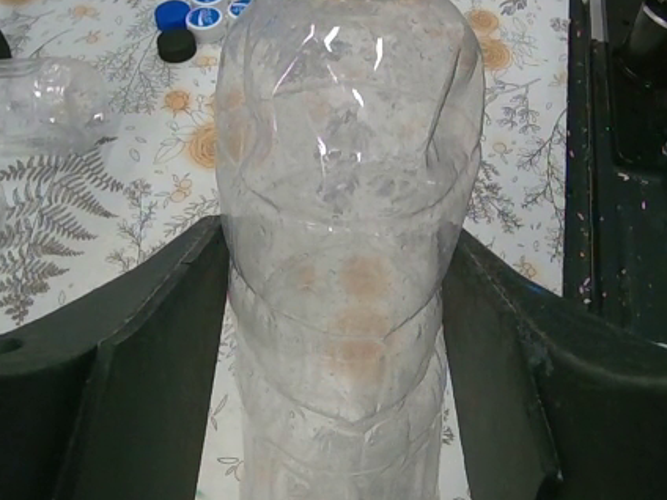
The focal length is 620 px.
**Is less or more of the blue cap seen at 172,13 found on the photo's left half than on its right half?**
More.

**From the camera's view, which way, right or left, would the blue cap seen at 172,13 need to slide to meet the gripper?**
Right.

